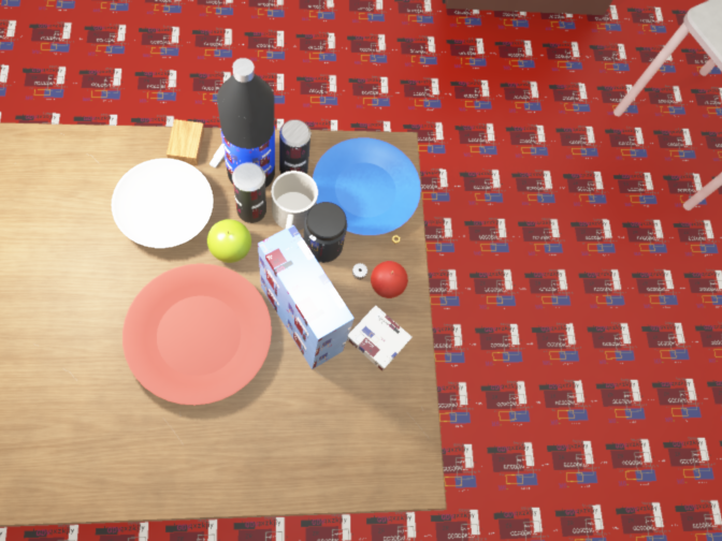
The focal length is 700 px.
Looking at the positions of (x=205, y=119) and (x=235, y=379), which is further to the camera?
(x=205, y=119)

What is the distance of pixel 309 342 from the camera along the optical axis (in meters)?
1.07

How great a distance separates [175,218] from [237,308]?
0.668 feet

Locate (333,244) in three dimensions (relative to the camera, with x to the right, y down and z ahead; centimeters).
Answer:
(-4.6, -4.4, 117.0)

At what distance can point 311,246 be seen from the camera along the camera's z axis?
3.916 feet

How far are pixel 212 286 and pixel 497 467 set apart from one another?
1.04 metres

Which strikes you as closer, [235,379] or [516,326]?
[235,379]

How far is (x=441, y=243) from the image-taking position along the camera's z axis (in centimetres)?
208.0

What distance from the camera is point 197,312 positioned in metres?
1.19

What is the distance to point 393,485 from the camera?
1128 mm

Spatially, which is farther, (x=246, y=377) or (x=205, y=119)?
(x=205, y=119)

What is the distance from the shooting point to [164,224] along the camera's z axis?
1238 mm

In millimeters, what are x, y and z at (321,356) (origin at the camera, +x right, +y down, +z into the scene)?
(-63, 139, 1128)

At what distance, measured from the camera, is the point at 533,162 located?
7.260 feet

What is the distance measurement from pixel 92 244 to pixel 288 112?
1091 millimetres

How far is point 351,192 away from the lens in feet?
4.26

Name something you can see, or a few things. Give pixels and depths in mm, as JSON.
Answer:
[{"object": "plate", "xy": [197, 334], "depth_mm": 1175}, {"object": "jar", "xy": [325, 231], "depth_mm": 1150}, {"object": "can", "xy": [249, 192], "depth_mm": 1144}, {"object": "bottle", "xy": [247, 120], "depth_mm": 1064}]

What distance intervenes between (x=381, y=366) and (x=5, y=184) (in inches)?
28.95
